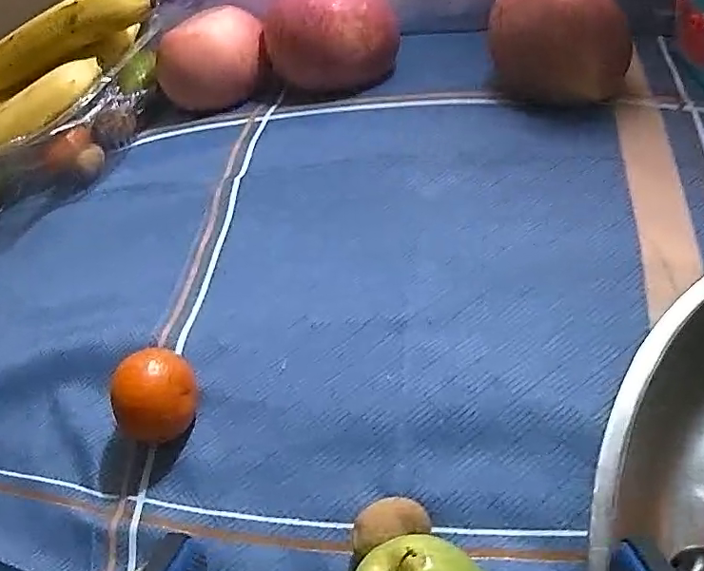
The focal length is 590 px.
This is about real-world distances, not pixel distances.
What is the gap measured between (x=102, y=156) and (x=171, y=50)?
79 millimetres

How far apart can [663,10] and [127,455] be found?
393mm

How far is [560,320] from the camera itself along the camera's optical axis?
0.685 feet

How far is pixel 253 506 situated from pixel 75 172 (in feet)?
0.834

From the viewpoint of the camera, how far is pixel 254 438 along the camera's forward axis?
21.4 centimetres

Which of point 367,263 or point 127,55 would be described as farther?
point 127,55

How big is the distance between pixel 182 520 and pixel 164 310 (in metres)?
0.103

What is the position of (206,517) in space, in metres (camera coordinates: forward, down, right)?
(0.198, 0.083, -0.055)

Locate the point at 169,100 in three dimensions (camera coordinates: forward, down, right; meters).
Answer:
(0.376, -0.130, -0.125)

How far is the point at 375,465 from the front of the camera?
19.6 centimetres

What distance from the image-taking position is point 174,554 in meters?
0.100

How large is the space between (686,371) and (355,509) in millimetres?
122

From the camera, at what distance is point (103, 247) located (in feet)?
1.001

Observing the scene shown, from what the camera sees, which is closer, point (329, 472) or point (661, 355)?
point (661, 355)

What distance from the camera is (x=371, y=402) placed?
0.686ft

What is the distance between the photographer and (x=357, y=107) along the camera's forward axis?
1.048ft

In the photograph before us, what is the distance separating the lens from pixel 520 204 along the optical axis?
0.816 feet

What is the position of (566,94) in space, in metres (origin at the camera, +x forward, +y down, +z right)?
(0.271, -0.100, 0.105)

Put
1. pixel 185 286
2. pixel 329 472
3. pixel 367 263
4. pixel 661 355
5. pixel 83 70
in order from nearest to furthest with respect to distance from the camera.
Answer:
pixel 661 355 < pixel 329 472 < pixel 367 263 < pixel 185 286 < pixel 83 70

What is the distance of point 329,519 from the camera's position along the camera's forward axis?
0.188 metres

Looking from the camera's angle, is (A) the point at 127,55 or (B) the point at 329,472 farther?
(A) the point at 127,55

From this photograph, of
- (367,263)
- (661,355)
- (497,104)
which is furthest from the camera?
(497,104)

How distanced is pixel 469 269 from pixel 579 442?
84 mm
